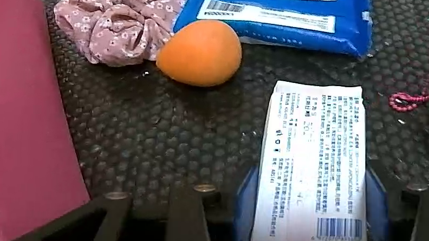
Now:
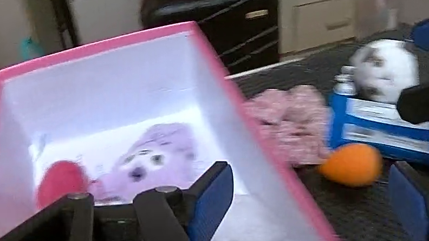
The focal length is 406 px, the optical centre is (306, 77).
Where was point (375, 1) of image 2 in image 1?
out of view
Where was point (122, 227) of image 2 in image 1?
on the gripper
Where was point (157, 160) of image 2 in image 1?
out of view
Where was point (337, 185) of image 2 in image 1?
[185, 87]
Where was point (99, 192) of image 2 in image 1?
out of view
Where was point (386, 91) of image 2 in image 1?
out of view
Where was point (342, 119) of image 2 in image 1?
out of view
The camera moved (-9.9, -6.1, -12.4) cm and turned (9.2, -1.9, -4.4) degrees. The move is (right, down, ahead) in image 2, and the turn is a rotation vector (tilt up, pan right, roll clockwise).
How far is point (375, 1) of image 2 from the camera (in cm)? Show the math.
Same point in image 1: out of view, so can't triangulate
Estimated depth ≈ 138.7 cm
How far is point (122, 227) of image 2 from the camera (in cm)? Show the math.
Same point in image 1: it moves with the camera, so can't triangulate
Estimated depth ≈ 8.5 cm
